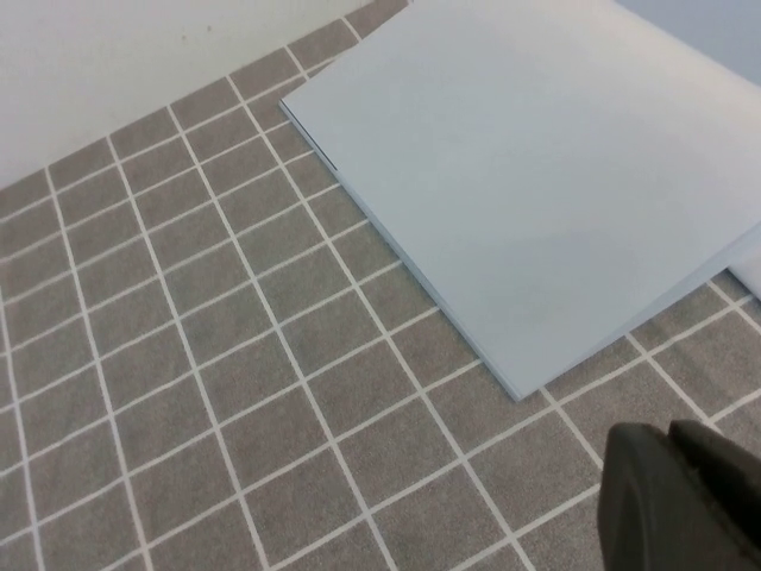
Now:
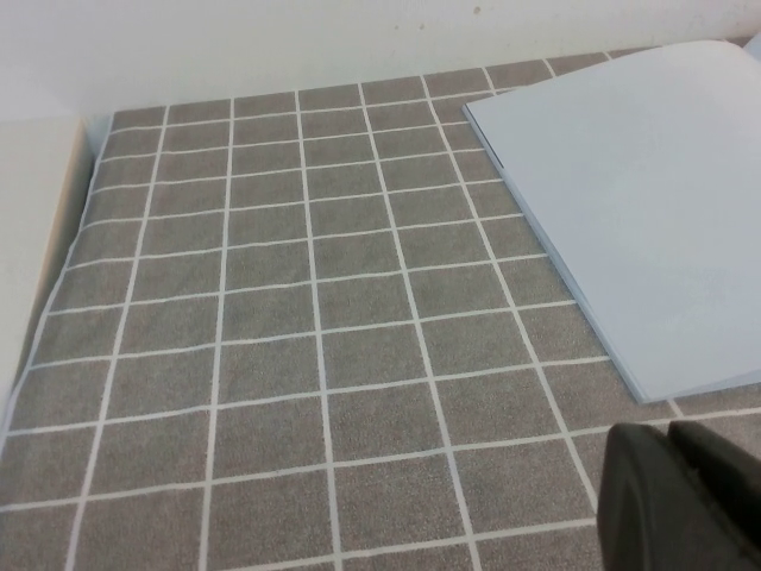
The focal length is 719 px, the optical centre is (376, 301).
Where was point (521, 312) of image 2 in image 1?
[393, 337]
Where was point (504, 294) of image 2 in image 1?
[374, 321]
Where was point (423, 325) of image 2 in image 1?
[310, 383]
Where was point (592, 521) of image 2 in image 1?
[504, 542]
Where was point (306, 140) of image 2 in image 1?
[135, 198]
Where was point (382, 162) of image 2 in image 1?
[219, 199]
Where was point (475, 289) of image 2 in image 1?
[346, 325]
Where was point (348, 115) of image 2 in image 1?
[170, 150]
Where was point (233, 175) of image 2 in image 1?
[77, 266]
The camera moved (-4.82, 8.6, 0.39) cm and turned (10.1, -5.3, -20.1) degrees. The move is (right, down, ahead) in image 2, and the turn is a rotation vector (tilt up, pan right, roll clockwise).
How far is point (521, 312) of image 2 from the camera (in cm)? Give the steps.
Match in image 1: (393, 337)
Lens distortion: small
With the camera's turn undone = (393, 337) rotated by (-10.1, 5.3, 20.1) degrees = (424, 480)
Disparity in y = 480 − 312 = 168 px
Pixels from centre = 480 − 301 = 179 px
Depth = (focal length × move down − pixels from centre × move ahead) / disparity = (719 × 8.6 − 179 × 0.39) / 168 = (6183.4 − 69.81) / 168 = 6113.59 / 168 = 36.4 cm
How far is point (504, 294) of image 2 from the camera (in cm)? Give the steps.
Match in image 1: (374, 321)
Lens distortion: small
With the camera's turn undone = (374, 321) rotated by (-10.1, 5.3, 20.1) degrees = (411, 457)
Disparity in y = 457 − 294 = 163 px
Pixels from centre = 457 − 301 = 156 px
Depth = (focal length × move down − pixels from centre × move ahead) / disparity = (719 × 8.6 − 156 × 0.39) / 163 = (6183.4 − 60.84) / 163 = 6122.56 / 163 = 37.6 cm
